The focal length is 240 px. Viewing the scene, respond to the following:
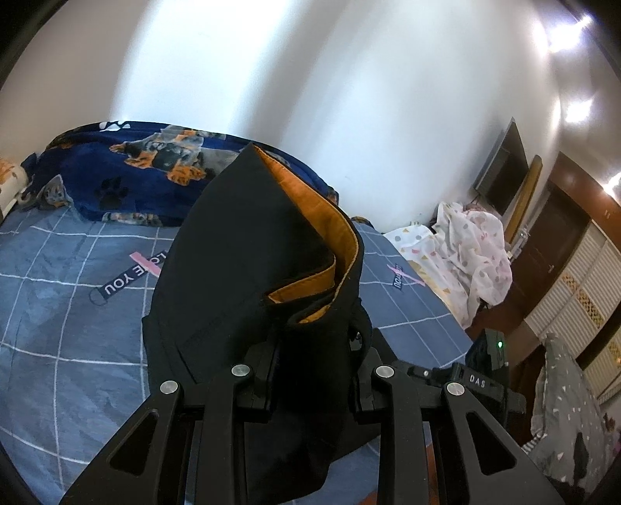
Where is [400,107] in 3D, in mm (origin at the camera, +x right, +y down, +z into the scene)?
(317, -553, 674)

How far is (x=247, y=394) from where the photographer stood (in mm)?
69

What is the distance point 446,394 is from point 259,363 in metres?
0.066

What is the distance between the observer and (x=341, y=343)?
8.2cm

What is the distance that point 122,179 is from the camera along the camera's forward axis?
0.325 metres

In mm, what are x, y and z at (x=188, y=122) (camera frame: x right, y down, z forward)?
(-306, -351, 462)

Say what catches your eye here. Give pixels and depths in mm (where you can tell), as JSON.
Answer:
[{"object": "white wall", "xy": [349, 97], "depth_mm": 593}, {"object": "blue-grey checked bedsheet", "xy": [70, 311]}, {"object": "dark wooden door", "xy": [551, 241]}, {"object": "black pants", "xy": [248, 249]}]

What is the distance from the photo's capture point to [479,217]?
1.013 metres

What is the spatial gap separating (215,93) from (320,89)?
28.8 cm

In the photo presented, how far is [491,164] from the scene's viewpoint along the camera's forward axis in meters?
1.033

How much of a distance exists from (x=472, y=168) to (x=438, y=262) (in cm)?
66.3

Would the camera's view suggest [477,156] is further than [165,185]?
Yes

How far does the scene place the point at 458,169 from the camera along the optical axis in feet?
3.401

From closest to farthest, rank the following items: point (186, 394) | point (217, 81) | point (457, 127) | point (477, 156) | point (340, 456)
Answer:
point (186, 394) → point (340, 456) → point (217, 81) → point (457, 127) → point (477, 156)

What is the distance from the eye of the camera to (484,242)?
95.9 centimetres

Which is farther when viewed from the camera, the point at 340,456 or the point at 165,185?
the point at 165,185

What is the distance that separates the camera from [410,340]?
1.460 feet

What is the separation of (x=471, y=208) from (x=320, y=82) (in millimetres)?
1224
